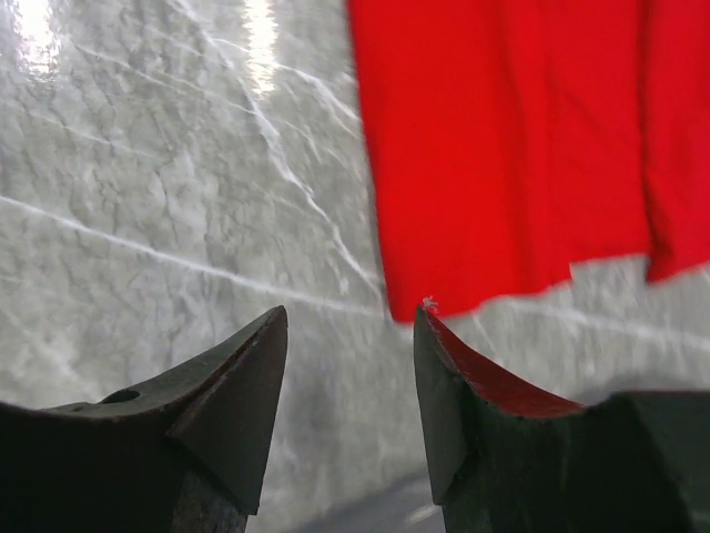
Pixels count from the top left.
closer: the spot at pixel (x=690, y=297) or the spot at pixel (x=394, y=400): The spot at pixel (x=394, y=400).
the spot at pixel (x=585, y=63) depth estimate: 254 mm.
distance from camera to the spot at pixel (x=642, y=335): 322 mm.
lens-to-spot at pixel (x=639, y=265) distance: 305 mm.
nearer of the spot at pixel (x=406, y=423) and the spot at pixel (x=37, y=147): The spot at pixel (x=37, y=147).
